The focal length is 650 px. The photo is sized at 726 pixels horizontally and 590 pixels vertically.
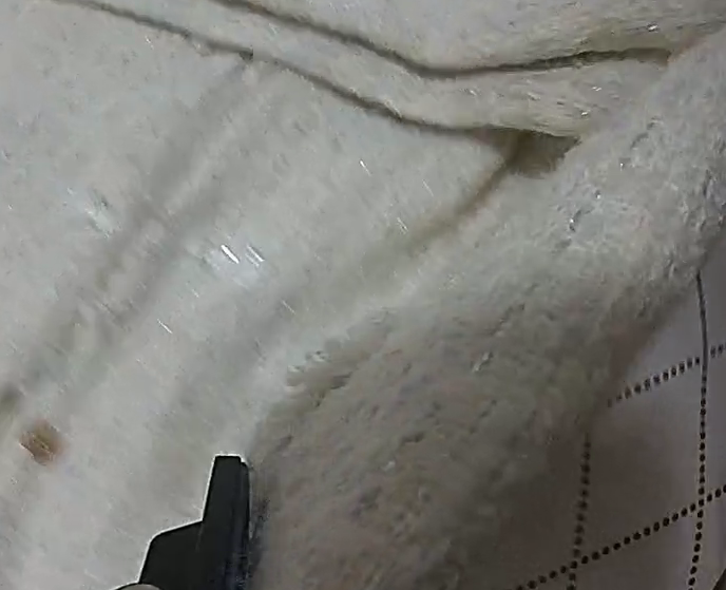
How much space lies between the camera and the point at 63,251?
266 millimetres

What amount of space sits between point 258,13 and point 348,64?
0.187ft

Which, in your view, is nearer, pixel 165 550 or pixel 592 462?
pixel 165 550

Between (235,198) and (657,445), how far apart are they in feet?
0.701

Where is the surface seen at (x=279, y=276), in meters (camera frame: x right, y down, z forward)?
(-0.035, -0.008, 0.269)

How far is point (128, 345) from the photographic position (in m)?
0.258

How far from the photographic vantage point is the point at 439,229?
271 millimetres

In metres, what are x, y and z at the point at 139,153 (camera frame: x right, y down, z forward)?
(-0.101, -0.066, 0.278)

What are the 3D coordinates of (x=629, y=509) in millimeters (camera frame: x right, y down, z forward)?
(114, 88, 244)

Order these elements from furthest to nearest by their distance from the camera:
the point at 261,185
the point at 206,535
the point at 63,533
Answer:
the point at 261,185
the point at 63,533
the point at 206,535

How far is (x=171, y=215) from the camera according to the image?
0.273m

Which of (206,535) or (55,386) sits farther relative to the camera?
(55,386)

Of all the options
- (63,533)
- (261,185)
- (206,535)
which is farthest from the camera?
(261,185)

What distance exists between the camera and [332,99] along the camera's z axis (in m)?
0.289

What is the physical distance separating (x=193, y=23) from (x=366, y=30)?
0.090m

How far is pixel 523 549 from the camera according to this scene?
239 mm

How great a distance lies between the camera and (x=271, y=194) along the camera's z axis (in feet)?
0.911

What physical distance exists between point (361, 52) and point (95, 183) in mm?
137

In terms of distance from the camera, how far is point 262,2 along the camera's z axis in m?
0.290

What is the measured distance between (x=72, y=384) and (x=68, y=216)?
0.078 meters

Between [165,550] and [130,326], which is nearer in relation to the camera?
[165,550]

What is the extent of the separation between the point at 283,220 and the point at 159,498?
12.8cm

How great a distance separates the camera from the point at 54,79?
0.287 metres
